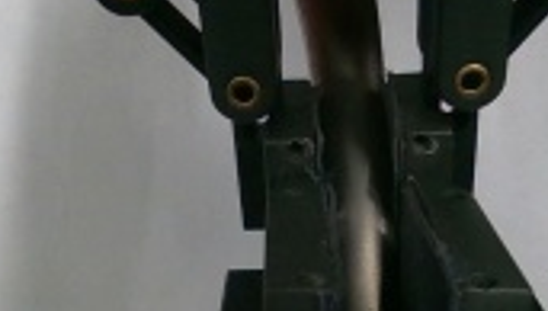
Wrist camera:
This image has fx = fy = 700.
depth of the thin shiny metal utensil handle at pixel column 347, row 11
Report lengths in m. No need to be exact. Roughly 0.12 m
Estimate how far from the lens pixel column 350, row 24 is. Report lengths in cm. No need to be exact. Roughly 12 cm
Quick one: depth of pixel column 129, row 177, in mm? Roughly 187 mm
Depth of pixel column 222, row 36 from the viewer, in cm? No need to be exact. Roughly 9 cm
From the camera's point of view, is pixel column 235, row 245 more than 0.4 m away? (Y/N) N
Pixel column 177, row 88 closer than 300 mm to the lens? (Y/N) Y
